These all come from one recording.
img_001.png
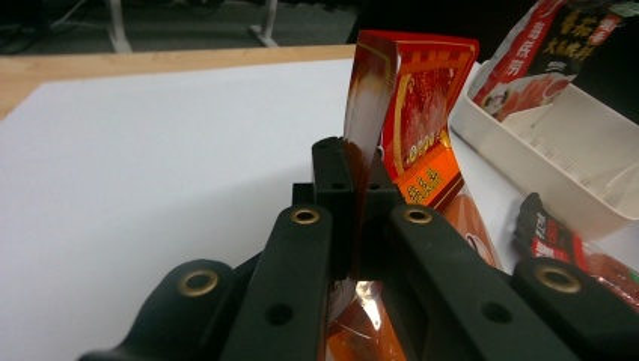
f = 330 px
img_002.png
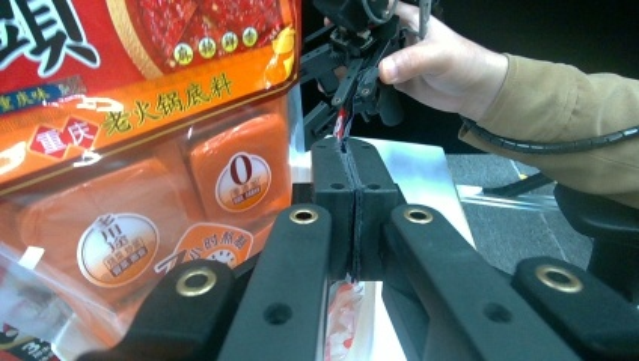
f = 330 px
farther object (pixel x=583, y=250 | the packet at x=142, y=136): pixel x=583, y=250
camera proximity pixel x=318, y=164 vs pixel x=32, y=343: pixel x=318, y=164
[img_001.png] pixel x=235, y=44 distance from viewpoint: 181.4 cm
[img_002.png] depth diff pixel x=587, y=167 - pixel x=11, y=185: 19.8 cm
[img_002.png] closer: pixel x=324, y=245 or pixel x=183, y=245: pixel x=324, y=245
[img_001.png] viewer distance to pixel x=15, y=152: 23.4 cm
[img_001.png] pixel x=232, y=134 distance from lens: 31.6 cm
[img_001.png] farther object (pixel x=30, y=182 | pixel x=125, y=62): pixel x=125, y=62
